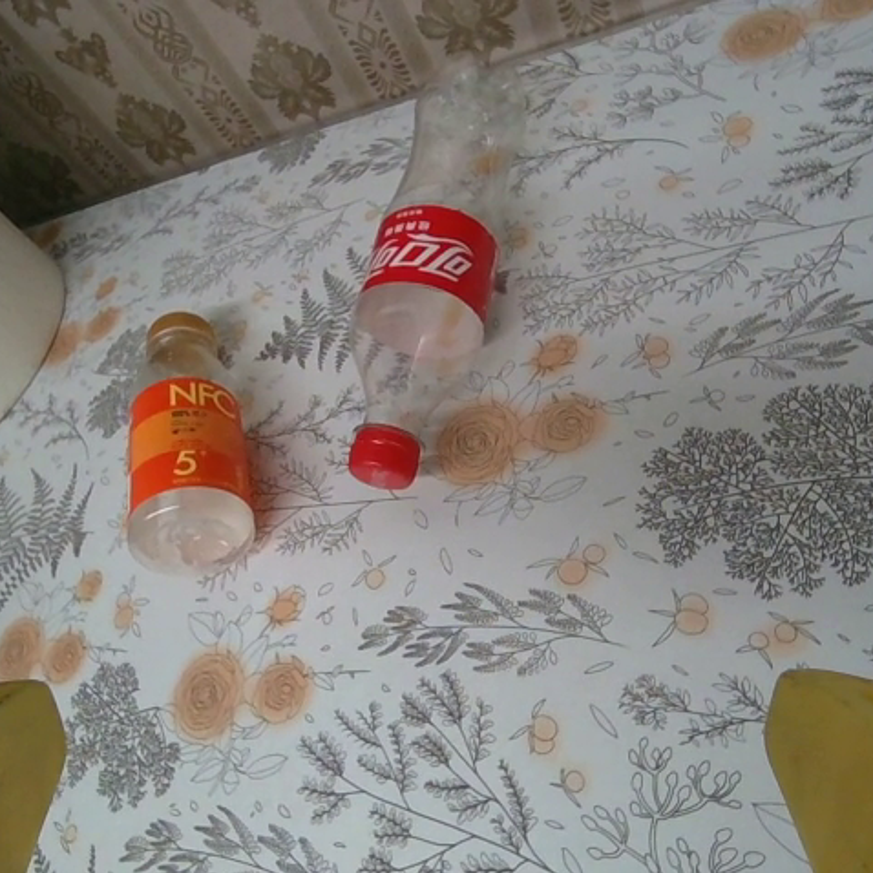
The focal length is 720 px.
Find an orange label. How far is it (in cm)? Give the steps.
Position in the image: (187, 442)
Endpoints: (131, 447), (243, 438)
Apparent span = √((243 - 131)² + (447 - 438)²) = 112 px
Actual span ≈ 5.4 cm
Distance = focal length × actual span / apparent span = 720 × 5.4 / 112 = 34.7 cm
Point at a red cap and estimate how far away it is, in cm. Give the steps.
Position in the image: (386, 452)
Endpoints: (351, 448), (417, 465)
Apparent span = √((417 - 351)² + (465 - 448)²) = 68 px
Actual span ≈ 2.9 cm
Distance = focal length × actual span / apparent span = 720 × 2.9 / 68 = 30.7 cm
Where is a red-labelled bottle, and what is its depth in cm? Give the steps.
Position in the image: (422, 305)
Endpoints: (371, 263), (492, 286)
Apparent span = √((492 - 371)² + (286 - 263)²) = 123 px
Actual span ≈ 5.6 cm
Distance = focal length × actual span / apparent span = 720 × 5.6 / 123 = 32.8 cm
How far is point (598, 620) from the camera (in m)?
0.271
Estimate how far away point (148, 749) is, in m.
0.333
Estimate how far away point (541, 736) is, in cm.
26.0
